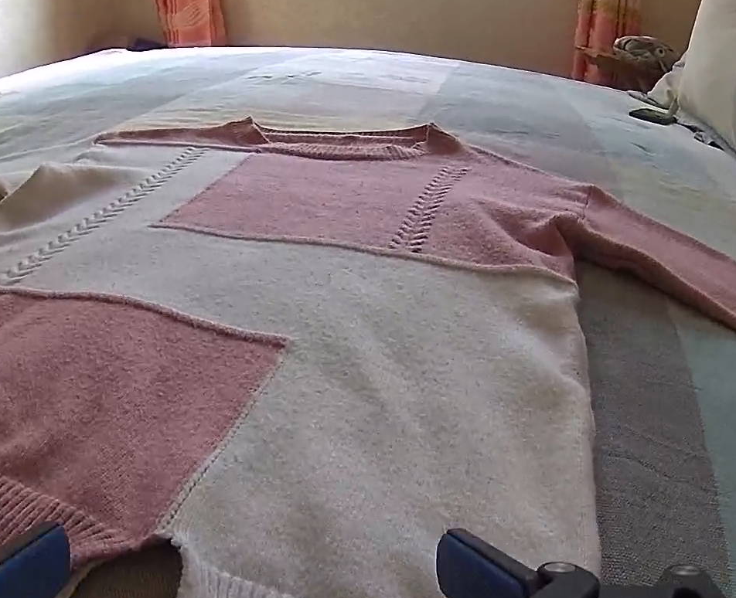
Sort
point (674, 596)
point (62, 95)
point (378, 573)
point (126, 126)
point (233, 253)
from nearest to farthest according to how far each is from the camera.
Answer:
point (674, 596) → point (378, 573) → point (233, 253) → point (126, 126) → point (62, 95)

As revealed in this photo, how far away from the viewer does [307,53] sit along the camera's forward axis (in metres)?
1.363

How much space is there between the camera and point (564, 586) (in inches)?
3.05

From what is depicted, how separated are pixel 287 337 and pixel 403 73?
99.2cm

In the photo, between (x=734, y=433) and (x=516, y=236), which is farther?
(x=516, y=236)

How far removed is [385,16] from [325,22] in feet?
0.921

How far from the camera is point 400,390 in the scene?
0.247m

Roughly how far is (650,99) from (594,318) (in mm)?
1429

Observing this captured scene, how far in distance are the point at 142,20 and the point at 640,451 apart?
2989mm

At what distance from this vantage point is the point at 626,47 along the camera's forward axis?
5.504 ft

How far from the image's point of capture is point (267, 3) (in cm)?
252.2

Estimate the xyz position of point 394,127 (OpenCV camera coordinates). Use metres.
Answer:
(0.036, -0.201, 0.660)

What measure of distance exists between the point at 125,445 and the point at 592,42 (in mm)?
2508

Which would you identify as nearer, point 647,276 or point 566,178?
point 647,276

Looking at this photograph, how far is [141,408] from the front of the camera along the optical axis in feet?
0.727

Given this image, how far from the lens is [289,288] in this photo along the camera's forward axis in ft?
1.028

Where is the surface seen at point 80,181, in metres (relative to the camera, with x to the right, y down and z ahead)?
(-0.239, -0.109, 0.445)

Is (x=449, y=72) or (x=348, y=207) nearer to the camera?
(x=348, y=207)

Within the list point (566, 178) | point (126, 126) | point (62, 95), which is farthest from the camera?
point (62, 95)

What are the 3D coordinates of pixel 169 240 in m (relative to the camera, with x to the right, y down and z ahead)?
(-0.128, -0.041, 0.363)

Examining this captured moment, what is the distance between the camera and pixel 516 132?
0.697 meters

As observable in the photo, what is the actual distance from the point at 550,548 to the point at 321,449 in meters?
0.093

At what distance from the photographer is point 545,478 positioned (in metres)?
0.207
